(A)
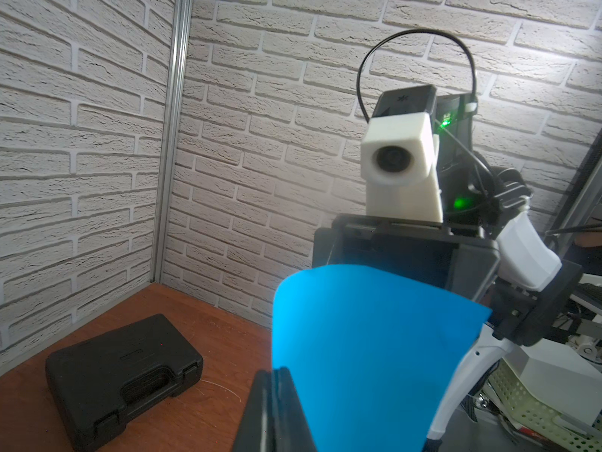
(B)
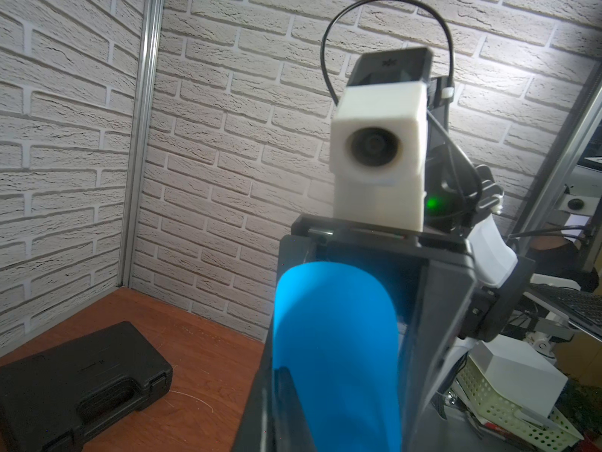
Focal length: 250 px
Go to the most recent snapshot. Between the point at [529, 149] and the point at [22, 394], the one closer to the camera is the point at [22, 394].
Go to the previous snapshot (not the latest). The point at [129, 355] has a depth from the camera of 46.9 centimeters.
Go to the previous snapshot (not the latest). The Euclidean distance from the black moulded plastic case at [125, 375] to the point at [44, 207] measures 35.1 centimeters.
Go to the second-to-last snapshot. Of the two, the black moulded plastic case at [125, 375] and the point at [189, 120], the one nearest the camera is the black moulded plastic case at [125, 375].
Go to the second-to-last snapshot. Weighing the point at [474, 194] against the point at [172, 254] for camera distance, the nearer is the point at [474, 194].
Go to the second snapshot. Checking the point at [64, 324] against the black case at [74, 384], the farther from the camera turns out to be the point at [64, 324].
